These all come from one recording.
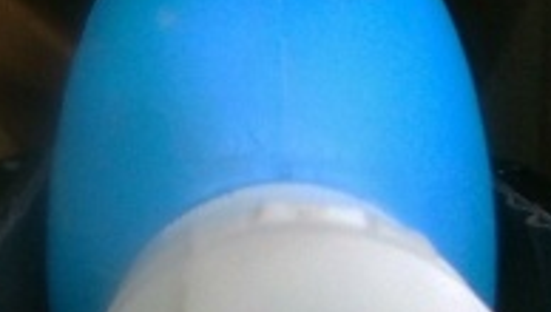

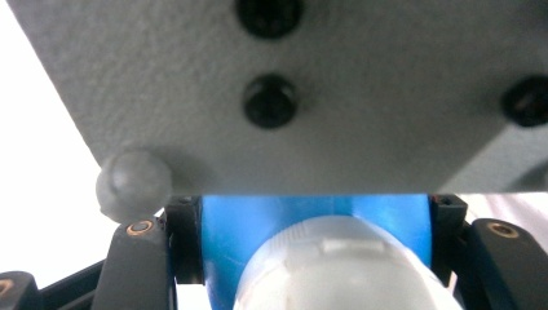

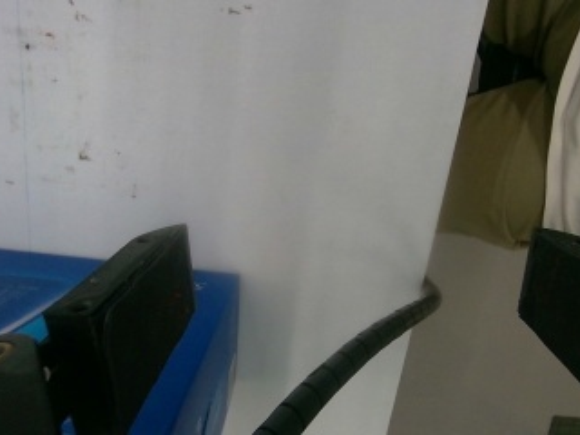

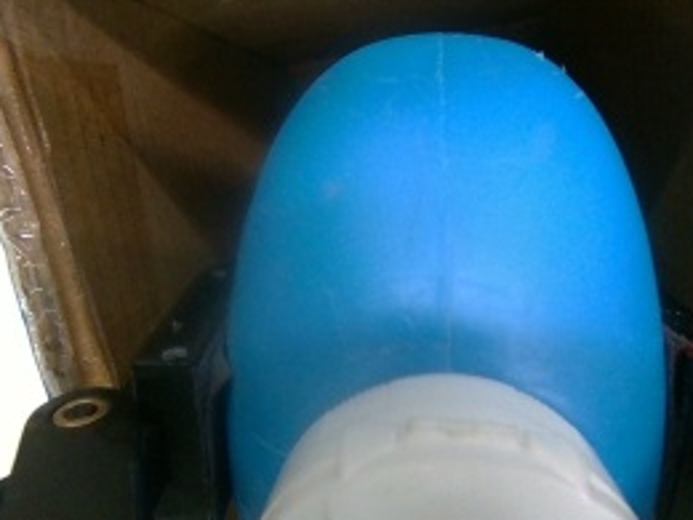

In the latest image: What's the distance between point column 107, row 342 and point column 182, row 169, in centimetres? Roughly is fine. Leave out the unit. 5
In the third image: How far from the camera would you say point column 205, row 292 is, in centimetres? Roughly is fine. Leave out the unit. 27
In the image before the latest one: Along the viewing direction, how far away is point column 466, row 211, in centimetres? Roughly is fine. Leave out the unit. 39
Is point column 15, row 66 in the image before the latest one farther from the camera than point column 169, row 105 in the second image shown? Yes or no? Yes
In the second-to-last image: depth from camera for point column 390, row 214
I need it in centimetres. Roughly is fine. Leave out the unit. 29
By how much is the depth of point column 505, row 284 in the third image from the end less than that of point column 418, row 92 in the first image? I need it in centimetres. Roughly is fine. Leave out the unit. 2
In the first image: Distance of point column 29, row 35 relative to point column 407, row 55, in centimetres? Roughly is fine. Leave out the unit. 9
